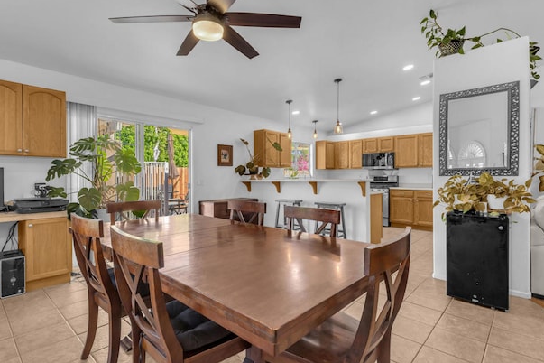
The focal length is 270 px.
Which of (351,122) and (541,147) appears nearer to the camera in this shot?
(541,147)

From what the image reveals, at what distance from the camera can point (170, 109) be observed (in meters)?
4.67

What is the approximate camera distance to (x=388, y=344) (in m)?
1.25

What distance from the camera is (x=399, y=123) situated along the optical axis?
23.0ft

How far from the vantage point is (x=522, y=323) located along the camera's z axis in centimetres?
227

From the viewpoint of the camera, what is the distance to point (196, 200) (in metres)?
5.09

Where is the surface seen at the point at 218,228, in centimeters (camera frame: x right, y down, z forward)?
(-41, 36, 209)

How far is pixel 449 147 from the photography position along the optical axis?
3.08 metres

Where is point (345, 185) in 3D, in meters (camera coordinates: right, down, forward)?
(1.20, 0.06, 4.44)

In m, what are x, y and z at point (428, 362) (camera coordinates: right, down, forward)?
(1.02, 1.18, 1.80)

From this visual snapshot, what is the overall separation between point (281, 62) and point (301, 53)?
0.33 metres

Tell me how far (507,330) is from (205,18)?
326 centimetres

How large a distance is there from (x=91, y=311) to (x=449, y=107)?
3.82 m

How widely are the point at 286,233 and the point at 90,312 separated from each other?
4.60 feet

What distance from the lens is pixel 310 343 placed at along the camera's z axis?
1145 millimetres

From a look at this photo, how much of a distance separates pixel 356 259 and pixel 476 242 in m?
1.95

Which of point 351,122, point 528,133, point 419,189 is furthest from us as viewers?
point 351,122

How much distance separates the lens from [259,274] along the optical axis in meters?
1.11

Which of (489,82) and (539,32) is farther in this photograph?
(539,32)

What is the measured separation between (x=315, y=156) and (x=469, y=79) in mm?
4982

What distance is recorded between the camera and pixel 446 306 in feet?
8.43

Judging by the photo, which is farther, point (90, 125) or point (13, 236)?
point (90, 125)

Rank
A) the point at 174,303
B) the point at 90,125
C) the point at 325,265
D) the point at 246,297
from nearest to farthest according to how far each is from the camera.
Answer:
the point at 246,297 → the point at 325,265 → the point at 174,303 → the point at 90,125
